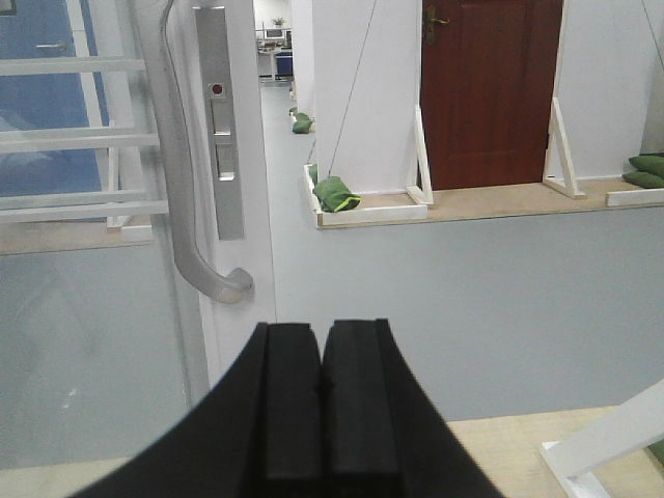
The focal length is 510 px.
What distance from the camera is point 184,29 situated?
1.497ft

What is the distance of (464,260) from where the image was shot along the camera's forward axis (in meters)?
2.42

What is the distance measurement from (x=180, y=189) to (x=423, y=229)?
95.58 inches

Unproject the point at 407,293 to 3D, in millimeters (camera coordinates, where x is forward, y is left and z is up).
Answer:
(2155, -364, -281)

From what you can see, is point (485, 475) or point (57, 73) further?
point (57, 73)

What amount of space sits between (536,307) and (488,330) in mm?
284

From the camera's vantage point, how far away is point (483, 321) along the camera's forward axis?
1922 millimetres

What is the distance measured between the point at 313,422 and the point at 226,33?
0.45 metres

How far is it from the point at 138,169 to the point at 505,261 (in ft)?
7.10

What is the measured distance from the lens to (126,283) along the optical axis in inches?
22.01

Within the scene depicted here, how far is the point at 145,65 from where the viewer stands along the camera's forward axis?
0.46 m

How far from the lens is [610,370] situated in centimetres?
162.9

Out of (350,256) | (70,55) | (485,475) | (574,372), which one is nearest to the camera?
(485,475)

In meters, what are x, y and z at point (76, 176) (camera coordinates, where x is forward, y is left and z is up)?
(0.511, 0.243, 0.049)

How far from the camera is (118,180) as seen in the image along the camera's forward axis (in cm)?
51.0

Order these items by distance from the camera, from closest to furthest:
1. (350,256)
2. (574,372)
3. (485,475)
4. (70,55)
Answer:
(485,475) < (70,55) < (574,372) < (350,256)

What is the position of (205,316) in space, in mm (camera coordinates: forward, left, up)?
(566, 127, -100)

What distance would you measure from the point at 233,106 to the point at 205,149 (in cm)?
5.0

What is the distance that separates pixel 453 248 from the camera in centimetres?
255.4

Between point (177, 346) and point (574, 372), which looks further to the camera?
point (574, 372)

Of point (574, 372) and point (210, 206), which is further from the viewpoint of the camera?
point (574, 372)

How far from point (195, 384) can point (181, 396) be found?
2.7cm

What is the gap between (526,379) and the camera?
5.256 ft
